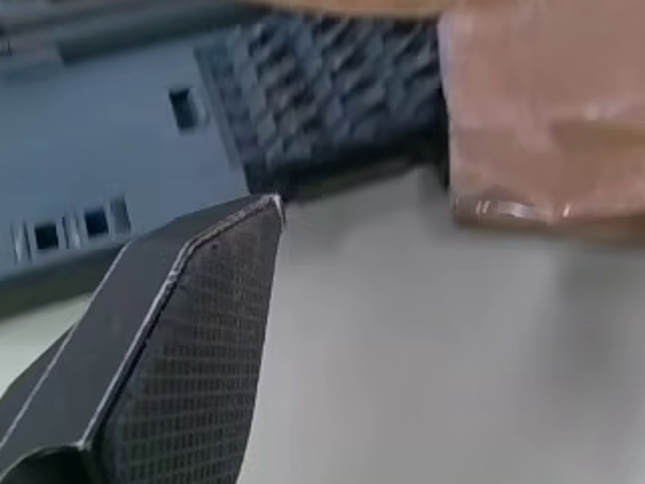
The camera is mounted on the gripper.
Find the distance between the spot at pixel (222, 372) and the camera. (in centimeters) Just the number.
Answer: 8.2
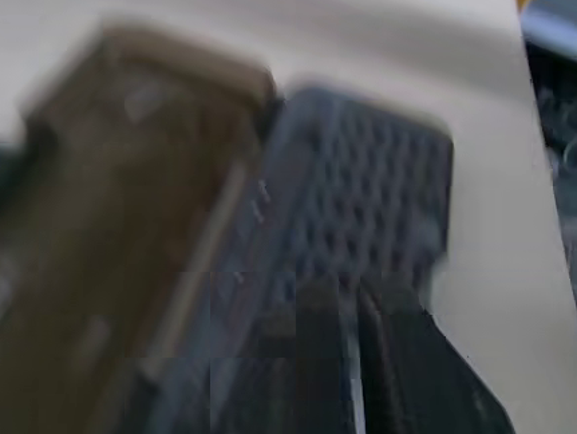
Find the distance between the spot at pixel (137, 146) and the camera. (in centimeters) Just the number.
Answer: 21.6
